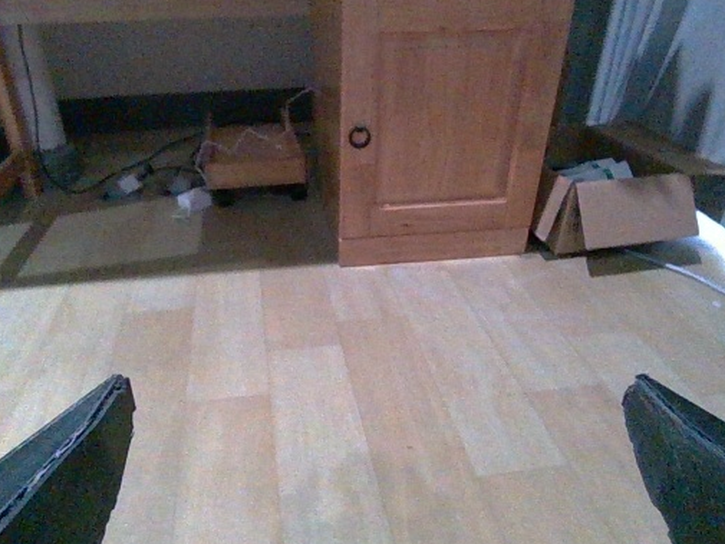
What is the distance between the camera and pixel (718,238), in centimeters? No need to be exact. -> The camera is separated from pixel (718,238) by 122 cm.
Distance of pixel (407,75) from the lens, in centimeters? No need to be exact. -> The camera sees pixel (407,75) at a depth of 101 cm.
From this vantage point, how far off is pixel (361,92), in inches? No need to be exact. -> The depth of pixel (361,92) is 40 in.
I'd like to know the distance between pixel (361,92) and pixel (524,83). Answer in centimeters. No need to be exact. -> The distance from pixel (361,92) to pixel (524,83) is 30 cm.
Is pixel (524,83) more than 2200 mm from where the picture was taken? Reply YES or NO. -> NO
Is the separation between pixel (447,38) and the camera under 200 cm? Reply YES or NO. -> YES
